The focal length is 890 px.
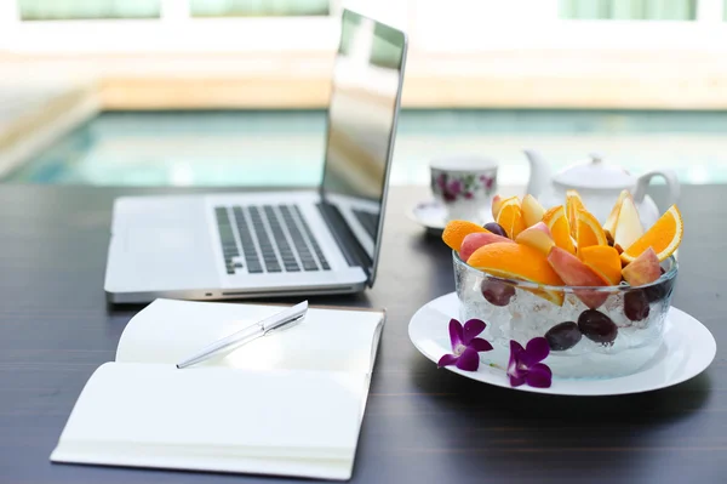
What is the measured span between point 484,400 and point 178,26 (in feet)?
19.0

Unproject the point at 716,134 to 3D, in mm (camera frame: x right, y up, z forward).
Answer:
(2092, 639, 5250)

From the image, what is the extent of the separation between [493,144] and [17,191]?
12.5 feet

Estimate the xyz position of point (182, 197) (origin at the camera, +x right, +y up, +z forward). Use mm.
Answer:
(-264, 65, 1291)

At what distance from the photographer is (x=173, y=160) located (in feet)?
15.3

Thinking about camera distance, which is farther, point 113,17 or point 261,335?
point 113,17

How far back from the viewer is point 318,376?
0.64 metres

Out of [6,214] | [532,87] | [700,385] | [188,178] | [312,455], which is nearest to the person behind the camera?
[312,455]

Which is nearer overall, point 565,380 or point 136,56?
point 565,380

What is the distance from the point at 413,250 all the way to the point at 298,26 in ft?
17.2

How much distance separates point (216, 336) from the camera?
730mm

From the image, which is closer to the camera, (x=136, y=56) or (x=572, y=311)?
(x=572, y=311)

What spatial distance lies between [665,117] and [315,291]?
537cm

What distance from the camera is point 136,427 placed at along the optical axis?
1.92 feet

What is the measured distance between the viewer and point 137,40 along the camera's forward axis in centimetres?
604

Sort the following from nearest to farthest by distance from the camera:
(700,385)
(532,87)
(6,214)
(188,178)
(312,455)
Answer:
(312,455), (700,385), (6,214), (188,178), (532,87)

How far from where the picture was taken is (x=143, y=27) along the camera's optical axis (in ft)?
19.9

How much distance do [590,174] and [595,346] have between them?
15.4 inches

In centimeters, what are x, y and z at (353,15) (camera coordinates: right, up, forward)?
(-1, 30, 119)

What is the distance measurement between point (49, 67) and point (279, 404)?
18.6ft

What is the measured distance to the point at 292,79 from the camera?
579cm

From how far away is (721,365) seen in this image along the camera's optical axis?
2.35 ft

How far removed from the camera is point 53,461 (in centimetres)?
58
